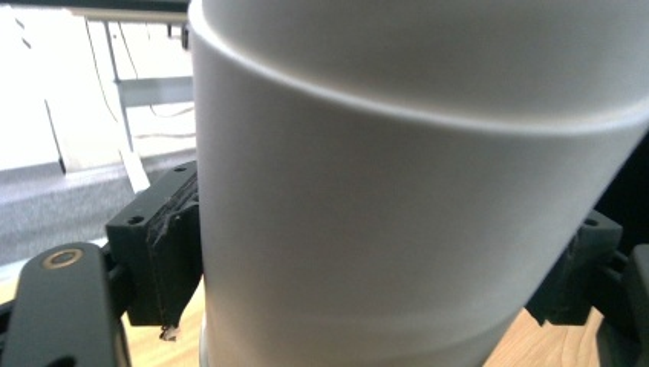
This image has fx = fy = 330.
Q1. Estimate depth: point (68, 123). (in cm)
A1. 181.9 cm

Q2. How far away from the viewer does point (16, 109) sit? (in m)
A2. 1.288 m

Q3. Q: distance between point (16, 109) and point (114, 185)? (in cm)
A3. 44.2 cm

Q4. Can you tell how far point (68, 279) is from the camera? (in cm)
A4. 6.1 cm

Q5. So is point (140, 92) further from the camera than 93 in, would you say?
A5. no

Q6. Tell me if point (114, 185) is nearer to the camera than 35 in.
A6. no

